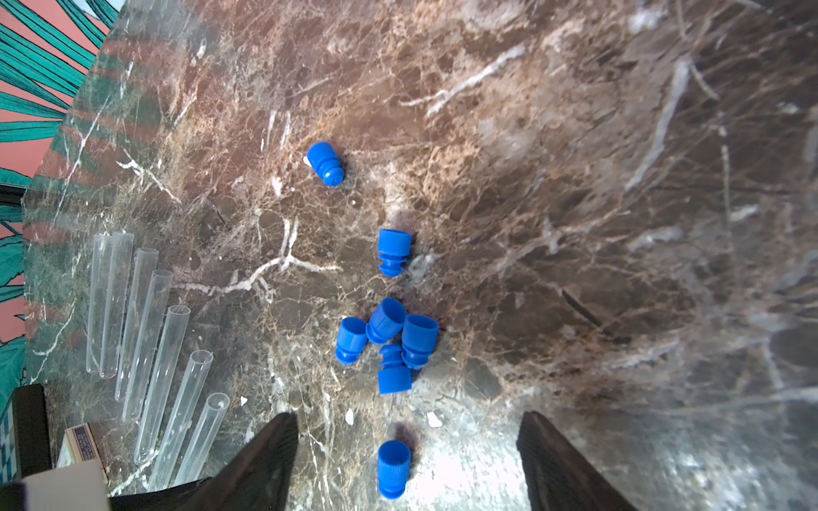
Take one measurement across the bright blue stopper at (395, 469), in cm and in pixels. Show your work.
Real span ~ 1.5 cm
Edge pixels: (377, 469), (409, 470)
Span in pixels = sqrt((409 - 377)**2 + (470 - 469)**2) = 32 px
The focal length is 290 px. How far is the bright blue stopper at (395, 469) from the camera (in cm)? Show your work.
Distance = focal length * real span / span in pixels = 290 * 1.5 / 32 = 13.6 cm
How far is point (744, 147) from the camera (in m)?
0.089
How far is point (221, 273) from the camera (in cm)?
22.4
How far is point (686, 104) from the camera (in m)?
0.096
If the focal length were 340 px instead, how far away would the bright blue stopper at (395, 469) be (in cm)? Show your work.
Distance = focal length * real span / span in pixels = 340 * 1.5 / 32 = 15.9 cm
